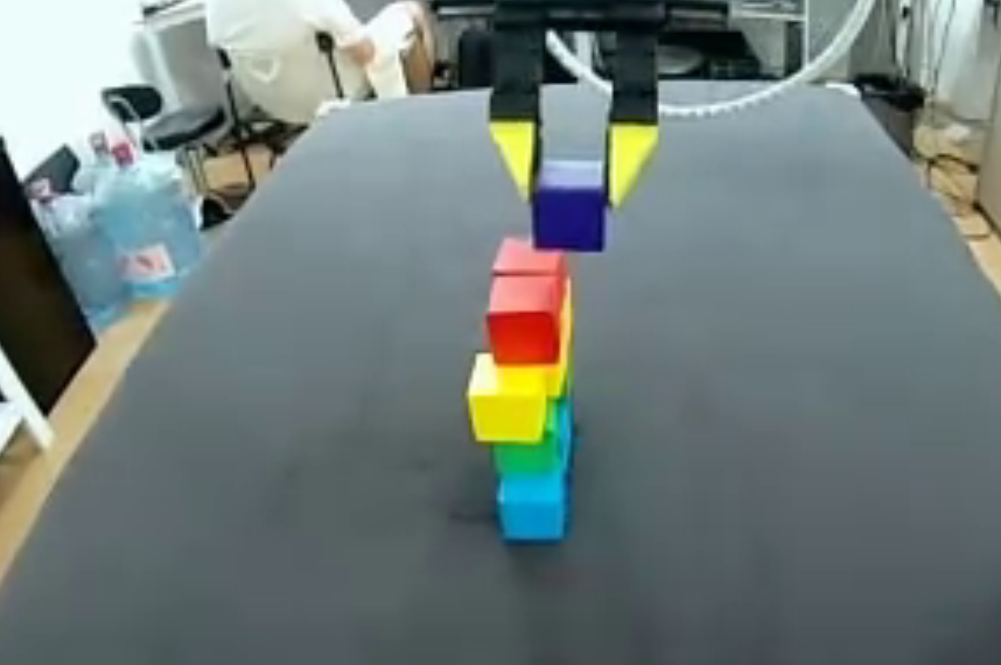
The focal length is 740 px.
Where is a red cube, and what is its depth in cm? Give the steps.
Position in the image: (526, 302)
Edges: (526, 278), (526, 365)
Size in pixels = 365 − 278 = 87 px
Actual size ≈ 4.0 cm
Distance = focal length × actual size / size in pixels = 740 × 4.0 / 87 = 34.0 cm
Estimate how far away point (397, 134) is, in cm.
79.5
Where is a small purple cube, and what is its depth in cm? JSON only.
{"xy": [575, 187], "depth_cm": 29.5}
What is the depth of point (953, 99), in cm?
211.9
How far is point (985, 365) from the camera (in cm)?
42.1
